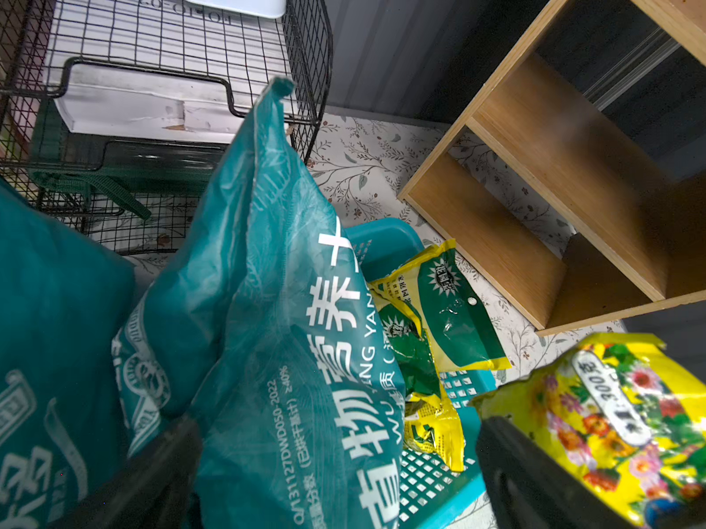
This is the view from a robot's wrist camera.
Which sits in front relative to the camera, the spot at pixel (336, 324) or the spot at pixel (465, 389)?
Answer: the spot at pixel (336, 324)
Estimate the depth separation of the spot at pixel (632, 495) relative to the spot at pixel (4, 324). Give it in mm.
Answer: about 52 mm
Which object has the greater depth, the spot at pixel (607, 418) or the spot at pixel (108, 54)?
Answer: the spot at pixel (108, 54)
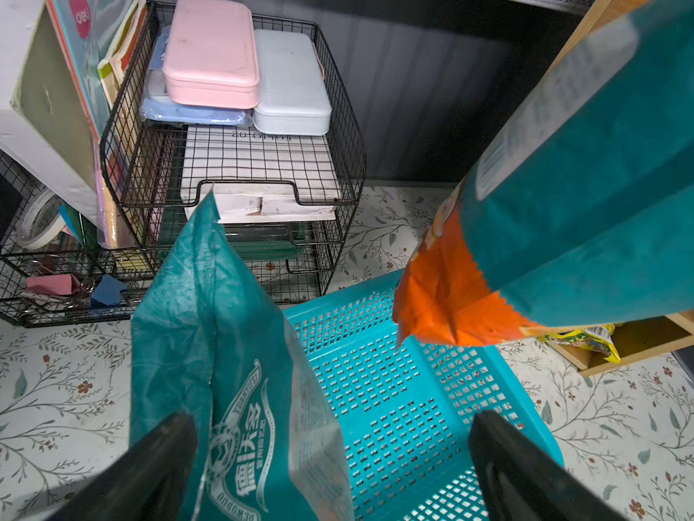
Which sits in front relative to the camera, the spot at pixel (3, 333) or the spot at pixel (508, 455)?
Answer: the spot at pixel (508, 455)
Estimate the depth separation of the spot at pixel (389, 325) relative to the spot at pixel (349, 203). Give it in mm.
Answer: about 162 mm
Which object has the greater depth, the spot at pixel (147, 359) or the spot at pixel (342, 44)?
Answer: the spot at pixel (342, 44)
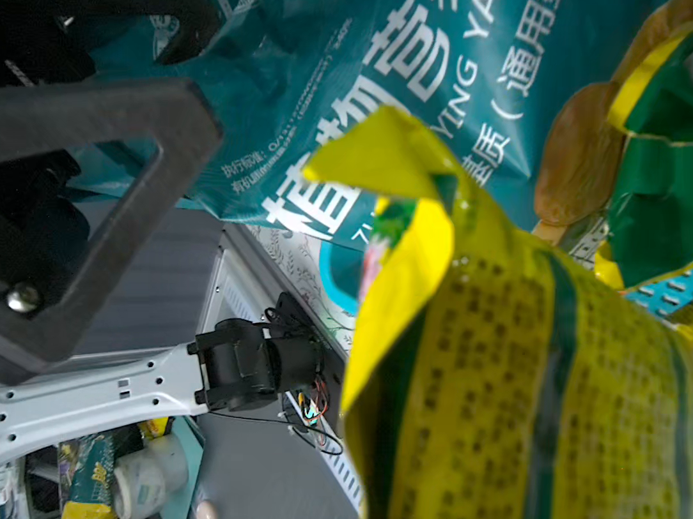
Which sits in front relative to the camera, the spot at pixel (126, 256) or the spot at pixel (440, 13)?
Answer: the spot at pixel (126, 256)
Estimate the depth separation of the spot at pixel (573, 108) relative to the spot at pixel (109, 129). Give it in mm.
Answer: about 38 mm
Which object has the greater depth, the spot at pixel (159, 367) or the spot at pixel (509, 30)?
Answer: the spot at pixel (159, 367)
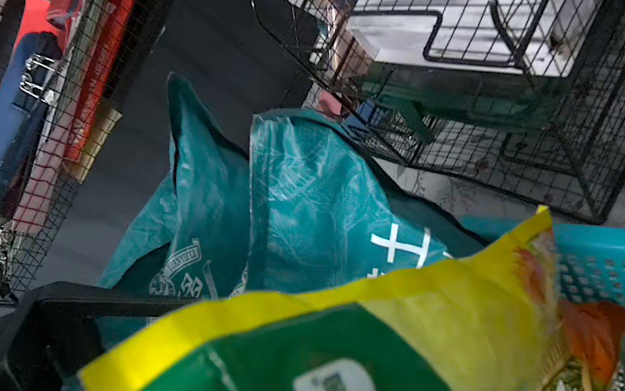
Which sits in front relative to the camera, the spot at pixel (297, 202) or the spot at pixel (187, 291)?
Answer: the spot at pixel (297, 202)
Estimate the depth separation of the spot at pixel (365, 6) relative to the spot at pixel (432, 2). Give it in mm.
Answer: about 62 mm
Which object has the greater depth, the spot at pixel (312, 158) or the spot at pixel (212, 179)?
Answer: the spot at pixel (212, 179)
